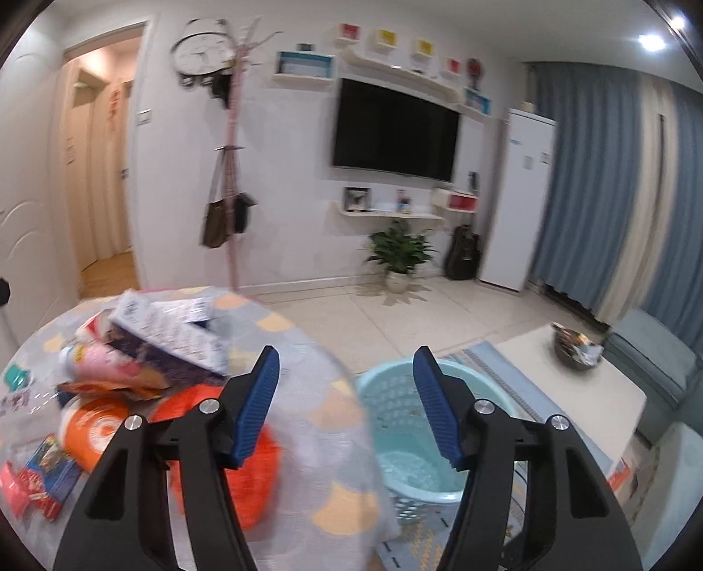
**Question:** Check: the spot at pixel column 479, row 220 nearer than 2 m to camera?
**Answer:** no

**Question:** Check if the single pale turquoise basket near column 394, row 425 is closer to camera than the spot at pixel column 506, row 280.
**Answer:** yes

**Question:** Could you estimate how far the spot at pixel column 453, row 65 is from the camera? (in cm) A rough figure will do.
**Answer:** The camera is 161 cm from the spot at pixel column 453, row 65.

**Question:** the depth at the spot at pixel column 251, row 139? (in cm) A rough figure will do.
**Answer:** The camera is 142 cm from the spot at pixel column 251, row 139.

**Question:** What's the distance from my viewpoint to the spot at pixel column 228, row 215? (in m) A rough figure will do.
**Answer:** Somewhere near 1.33 m.

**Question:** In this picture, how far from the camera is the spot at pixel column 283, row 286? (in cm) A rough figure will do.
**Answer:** Around 192 cm.

